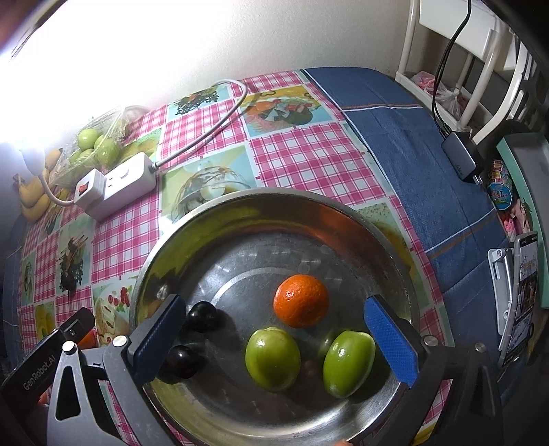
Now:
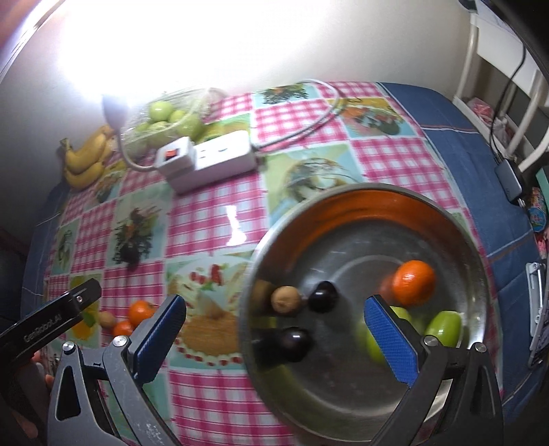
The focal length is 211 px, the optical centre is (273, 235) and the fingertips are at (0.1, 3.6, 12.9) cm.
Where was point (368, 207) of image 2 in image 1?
[252, 215]
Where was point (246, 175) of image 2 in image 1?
[148, 196]
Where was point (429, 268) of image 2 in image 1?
[315, 284]
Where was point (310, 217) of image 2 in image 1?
[188, 235]
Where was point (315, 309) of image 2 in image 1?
[195, 329]
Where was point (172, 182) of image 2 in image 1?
[90, 213]
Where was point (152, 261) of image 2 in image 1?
[84, 287]
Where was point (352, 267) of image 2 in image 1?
[237, 283]
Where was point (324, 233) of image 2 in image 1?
[207, 248]
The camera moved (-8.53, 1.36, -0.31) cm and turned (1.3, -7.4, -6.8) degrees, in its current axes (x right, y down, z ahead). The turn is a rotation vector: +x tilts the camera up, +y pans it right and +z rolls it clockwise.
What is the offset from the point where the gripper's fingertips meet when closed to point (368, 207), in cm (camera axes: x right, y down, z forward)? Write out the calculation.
Match in image 1: (252, 215)
Lens distortion: too large to triangulate
Estimated depth ≈ 18.5 cm
Right of the camera ≈ 9.0 cm
Down from the camera ≈ -2.7 cm
Offset = (right, down, depth) - fingertips = (9.0, -2.7, 18.5) - (0.1, 3.6, 12.9) = (8.9, -6.3, 5.6) cm
If I closed now, would that point be between the fingertips? no
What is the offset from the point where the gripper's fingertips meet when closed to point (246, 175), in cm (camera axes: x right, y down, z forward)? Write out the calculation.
Match in image 1: (148, 196)
Lens distortion: too large to triangulate
Estimated depth ≈ 24.5 cm
Right of the camera ≈ -3.3 cm
Down from the camera ≈ -7.3 cm
Offset = (right, down, depth) - fingertips = (-3.3, -7.3, 24.5) - (0.1, 3.6, 12.9) = (-3.4, -10.9, 11.6) cm
If I closed now, would that point be between the fingertips? no
